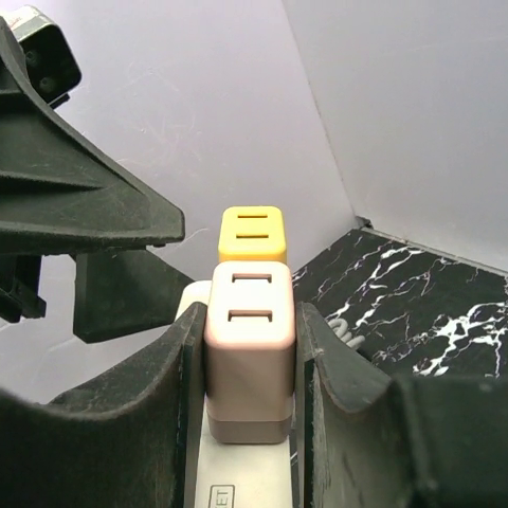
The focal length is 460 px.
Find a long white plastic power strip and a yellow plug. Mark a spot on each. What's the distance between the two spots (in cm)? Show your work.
Long white plastic power strip: at (243, 470), depth: about 14.0 cm
Yellow plug: at (252, 232), depth: about 16.0 cm
Difference in the image plane: about 7.4 cm
Depth difference = 16.0 - 14.0 = 2.0 cm
Distance = sqrt(difference in the image plane^2 + depth difference^2) = sqrt(7.4^2 + 2.0^2) = 7.7 cm
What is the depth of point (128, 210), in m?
0.167
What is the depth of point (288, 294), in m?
0.138
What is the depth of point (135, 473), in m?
0.072
